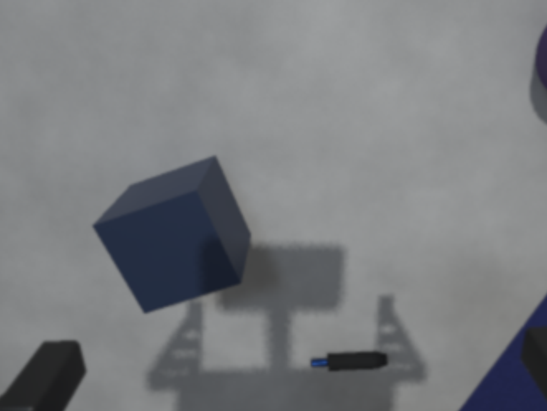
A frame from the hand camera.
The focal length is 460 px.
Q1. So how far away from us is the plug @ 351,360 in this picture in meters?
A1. Looks like 0.298 m.

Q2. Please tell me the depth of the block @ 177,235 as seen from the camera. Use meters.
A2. About 0.218 m.

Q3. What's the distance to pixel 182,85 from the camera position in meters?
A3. Estimated at 0.242 m.

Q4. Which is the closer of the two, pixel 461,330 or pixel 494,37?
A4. Pixel 494,37 is nearer.

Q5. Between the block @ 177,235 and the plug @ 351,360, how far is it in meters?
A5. ~0.151 m

